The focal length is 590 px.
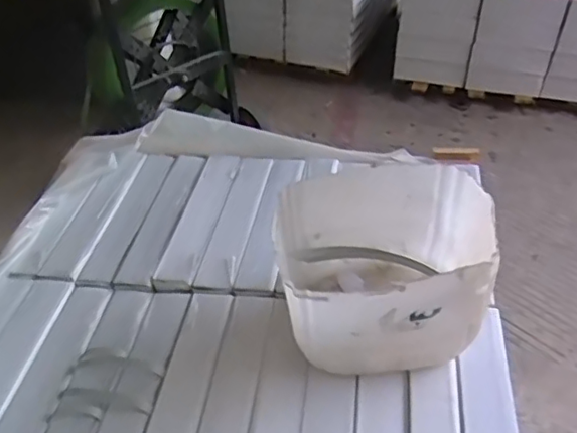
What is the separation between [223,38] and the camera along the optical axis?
223.5 centimetres

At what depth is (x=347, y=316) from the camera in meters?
0.618

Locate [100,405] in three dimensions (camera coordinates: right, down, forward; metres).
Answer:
(-0.226, 0.227, 0.712)

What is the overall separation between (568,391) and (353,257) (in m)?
1.014

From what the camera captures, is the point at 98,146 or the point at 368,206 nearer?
the point at 368,206

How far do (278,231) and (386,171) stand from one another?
6.41 inches

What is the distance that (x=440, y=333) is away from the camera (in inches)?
25.82

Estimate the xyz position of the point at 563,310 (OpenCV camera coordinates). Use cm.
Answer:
(83.4, 28.5, 176.6)

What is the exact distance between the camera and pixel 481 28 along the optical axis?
2623mm

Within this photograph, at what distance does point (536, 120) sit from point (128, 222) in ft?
7.412

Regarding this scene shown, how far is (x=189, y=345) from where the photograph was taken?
0.763 meters

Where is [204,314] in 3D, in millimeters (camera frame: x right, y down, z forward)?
(-114, 134, 804)

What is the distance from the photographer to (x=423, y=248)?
2.666 feet

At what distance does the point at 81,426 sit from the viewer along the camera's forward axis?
0.699 m

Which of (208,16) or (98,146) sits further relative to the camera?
(208,16)

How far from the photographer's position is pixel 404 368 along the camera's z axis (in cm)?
69.5

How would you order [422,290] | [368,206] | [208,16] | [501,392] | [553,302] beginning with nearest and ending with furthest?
[422,290], [501,392], [368,206], [553,302], [208,16]

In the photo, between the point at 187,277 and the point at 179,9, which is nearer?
the point at 187,277

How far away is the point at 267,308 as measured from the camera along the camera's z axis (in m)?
0.803

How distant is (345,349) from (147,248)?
389 mm

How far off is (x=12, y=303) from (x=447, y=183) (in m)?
0.626

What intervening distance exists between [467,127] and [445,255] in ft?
6.672

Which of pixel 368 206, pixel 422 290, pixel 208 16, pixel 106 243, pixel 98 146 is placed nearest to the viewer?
pixel 422 290
